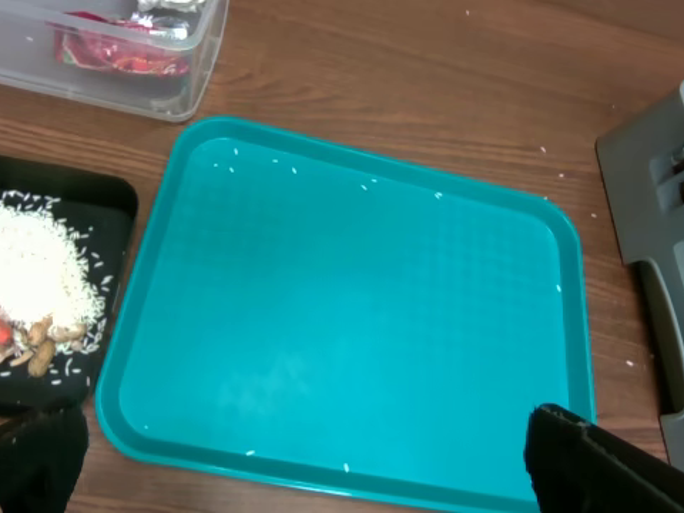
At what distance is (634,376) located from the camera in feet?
1.528

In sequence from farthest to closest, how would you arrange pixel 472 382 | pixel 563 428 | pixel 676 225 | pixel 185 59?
1. pixel 676 225
2. pixel 472 382
3. pixel 185 59
4. pixel 563 428

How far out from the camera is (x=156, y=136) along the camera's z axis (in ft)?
1.368

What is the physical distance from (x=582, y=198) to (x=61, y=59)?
21.28 inches

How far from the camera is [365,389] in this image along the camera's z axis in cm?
38.5

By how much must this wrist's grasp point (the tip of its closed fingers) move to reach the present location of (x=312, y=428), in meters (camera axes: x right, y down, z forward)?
(-0.015, 0.101, 0.267)

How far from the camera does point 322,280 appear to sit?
0.409 metres

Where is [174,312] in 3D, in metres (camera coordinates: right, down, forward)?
(-0.135, 0.045, 0.364)

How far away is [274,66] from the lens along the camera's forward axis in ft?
1.590

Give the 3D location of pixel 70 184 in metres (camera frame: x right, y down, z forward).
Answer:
(-0.226, -0.060, 0.368)

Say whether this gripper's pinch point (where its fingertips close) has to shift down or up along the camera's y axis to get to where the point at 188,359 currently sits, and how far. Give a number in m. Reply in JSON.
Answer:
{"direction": "down", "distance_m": 0.047}

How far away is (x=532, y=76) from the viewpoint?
58.6 centimetres

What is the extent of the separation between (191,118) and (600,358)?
1.497ft

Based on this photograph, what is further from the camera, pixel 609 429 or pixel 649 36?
pixel 649 36

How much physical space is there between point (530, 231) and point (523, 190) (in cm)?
5.0

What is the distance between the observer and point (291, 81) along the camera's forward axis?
1.585ft

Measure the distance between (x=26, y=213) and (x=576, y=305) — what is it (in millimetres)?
500

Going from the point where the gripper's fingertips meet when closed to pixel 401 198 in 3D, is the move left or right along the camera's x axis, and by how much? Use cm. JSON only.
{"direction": "right", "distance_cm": 6.5}

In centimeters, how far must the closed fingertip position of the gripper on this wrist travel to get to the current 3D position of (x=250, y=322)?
29.2

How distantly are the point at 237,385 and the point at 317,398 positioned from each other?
0.212 ft

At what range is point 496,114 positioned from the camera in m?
0.546

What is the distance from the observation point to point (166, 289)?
1.208ft

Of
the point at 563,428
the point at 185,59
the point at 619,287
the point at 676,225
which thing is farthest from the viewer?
the point at 619,287

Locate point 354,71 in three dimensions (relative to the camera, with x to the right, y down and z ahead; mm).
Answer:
(12, -203, 511)

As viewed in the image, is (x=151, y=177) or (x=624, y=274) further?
(x=624, y=274)

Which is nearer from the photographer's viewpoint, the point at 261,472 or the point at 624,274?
the point at 261,472

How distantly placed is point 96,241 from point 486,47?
50.2 cm
